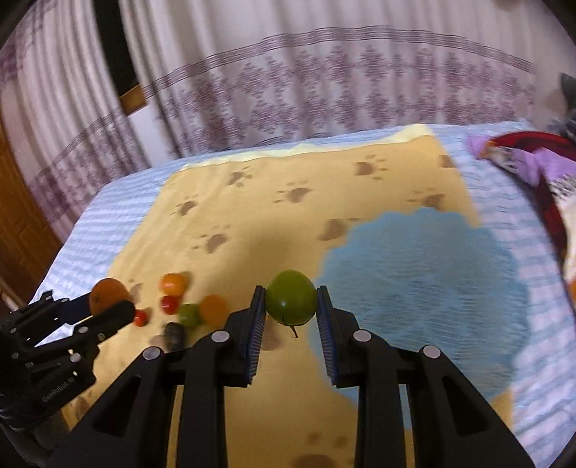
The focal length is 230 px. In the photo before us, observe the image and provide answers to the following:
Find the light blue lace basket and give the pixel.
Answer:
[423,275]

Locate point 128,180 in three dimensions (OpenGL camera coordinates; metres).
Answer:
(-0.591, 0.199, -0.690)

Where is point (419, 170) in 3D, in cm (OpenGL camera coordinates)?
(22.7, 11.1, -34.1)

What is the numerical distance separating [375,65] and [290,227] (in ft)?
2.075

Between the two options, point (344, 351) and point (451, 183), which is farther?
point (451, 183)

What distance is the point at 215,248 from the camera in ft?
1.156

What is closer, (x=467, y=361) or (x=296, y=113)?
(x=467, y=361)

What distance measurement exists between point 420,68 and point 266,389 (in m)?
0.915

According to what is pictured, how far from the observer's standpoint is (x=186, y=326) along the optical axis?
0.251 meters

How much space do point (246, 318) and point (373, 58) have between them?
2.620ft

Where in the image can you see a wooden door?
(15, 215)

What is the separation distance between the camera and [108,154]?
83.6 centimetres

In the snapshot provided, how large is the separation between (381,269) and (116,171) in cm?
124.5

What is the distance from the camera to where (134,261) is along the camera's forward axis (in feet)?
1.214

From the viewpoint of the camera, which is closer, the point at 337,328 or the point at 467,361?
the point at 337,328

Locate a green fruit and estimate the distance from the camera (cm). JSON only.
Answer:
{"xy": [290, 297], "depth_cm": 10.8}

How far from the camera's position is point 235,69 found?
64.4 centimetres

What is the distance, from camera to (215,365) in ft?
0.205

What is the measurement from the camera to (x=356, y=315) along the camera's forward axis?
8.54 inches

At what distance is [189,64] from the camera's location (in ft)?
1.893
